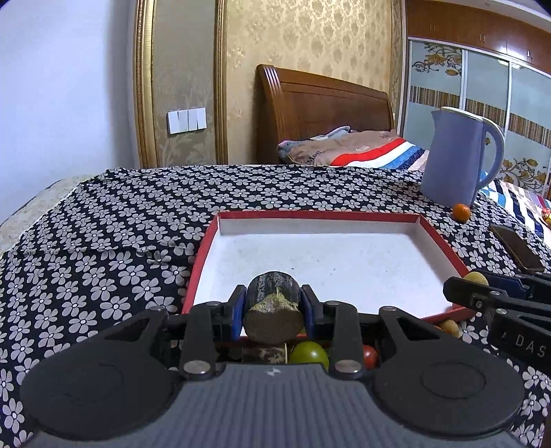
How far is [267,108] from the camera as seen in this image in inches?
47.37

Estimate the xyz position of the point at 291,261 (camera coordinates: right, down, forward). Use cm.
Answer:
(2.3, 4.0, 32.1)

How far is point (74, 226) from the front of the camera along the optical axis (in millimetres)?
382

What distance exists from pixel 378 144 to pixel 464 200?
3.773ft

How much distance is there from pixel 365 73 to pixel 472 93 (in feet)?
6.100

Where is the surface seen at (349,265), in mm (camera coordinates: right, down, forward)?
(98, 45, 318)

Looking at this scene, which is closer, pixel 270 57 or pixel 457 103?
pixel 270 57

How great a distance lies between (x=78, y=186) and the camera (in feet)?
1.790

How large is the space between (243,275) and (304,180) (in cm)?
34.4

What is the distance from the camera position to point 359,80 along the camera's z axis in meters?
1.879

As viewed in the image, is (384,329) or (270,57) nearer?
(384,329)

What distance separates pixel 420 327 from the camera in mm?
75

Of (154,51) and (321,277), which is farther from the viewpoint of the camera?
(154,51)

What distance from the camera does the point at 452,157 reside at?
476mm

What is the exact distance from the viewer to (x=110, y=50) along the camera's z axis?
651 millimetres

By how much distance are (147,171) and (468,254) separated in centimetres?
76.7

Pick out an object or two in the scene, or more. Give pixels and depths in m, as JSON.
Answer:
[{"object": "red tray", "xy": [434, 235], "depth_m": 0.331}, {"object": "dark cane stub", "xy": [273, 312], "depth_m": 0.122}, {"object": "green tomato", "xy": [307, 352], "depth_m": 0.184}]

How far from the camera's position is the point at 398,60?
225.4cm
